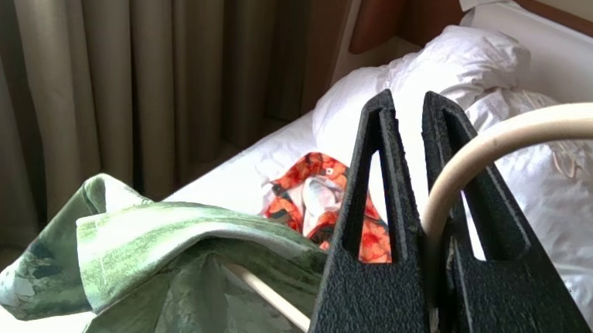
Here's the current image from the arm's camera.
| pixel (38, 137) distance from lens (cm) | 182.8 |
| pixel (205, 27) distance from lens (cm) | 189.4 |
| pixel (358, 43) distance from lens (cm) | 158.0 |
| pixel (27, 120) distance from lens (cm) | 178.9 |
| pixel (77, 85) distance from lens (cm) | 163.1 |
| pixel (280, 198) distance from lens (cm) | 121.2 |
